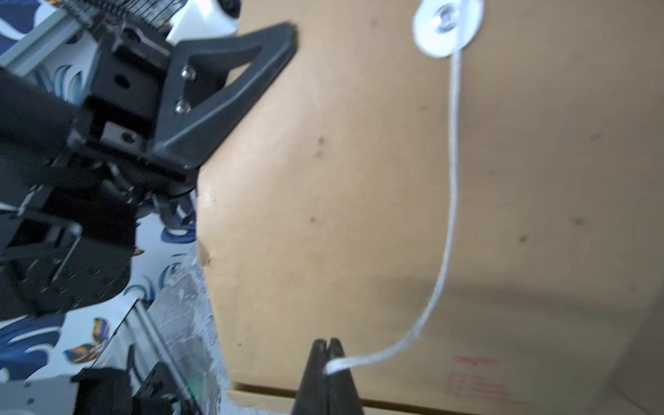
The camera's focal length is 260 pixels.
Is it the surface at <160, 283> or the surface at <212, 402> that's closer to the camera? The surface at <212, 402>, by the look of it.
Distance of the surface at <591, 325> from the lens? Approximately 12.4 centimeters.
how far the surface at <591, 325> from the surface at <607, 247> Looks like 4.0 centimeters.
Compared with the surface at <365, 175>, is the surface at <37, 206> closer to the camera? no
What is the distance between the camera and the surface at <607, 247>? Roughly 10.9 centimeters from the viewpoint.
